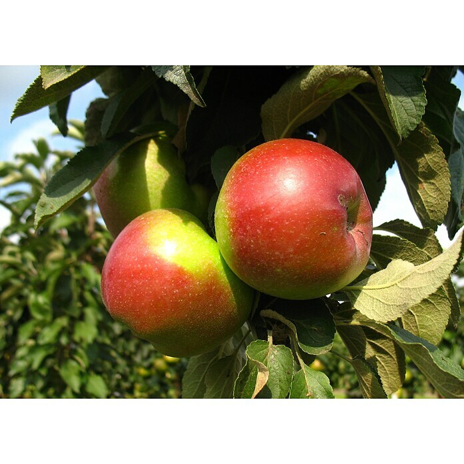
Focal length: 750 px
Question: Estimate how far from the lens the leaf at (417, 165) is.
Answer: About 38.8 centimeters.

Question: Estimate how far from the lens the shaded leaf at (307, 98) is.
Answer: About 37.1 centimeters.

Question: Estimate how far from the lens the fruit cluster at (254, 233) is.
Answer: About 34.0 centimeters.

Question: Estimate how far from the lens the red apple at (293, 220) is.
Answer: About 33.3 centimeters.

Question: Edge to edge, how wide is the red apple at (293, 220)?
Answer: 7.4 centimeters, roughly.

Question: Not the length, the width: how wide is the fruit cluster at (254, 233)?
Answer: Somewhere near 13.0 centimeters.

